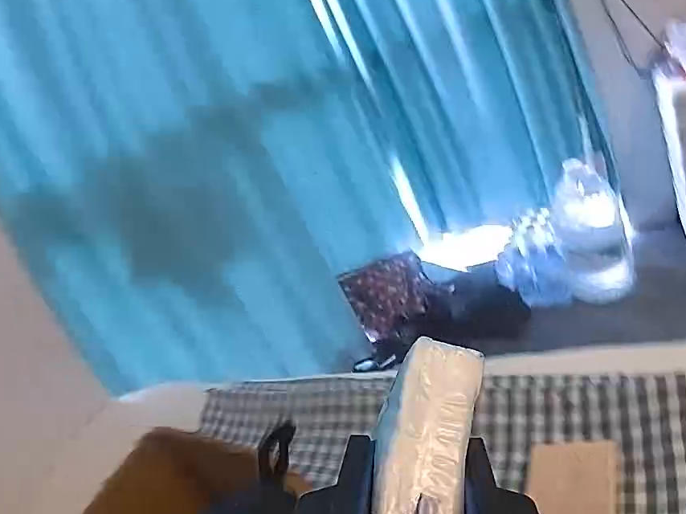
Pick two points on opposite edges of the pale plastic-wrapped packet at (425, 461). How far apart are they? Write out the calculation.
Physical span ≈ 2.1 cm
Opposite edges: (374, 455), (464, 466)
Apparent span = √((464 - 374)² + (466 - 455)²) = 91 px
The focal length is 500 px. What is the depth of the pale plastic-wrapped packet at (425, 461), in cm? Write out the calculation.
Distance = focal length · physical span / apparent span = 500 · 2.1 / 91 = 11.5 cm
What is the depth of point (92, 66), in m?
0.840
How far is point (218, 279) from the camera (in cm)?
115.5
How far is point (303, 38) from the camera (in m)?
1.601
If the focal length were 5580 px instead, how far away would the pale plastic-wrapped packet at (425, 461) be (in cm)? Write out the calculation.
Distance = focal length · physical span / apparent span = 5580 · 2.1 / 91 = 128.8 cm
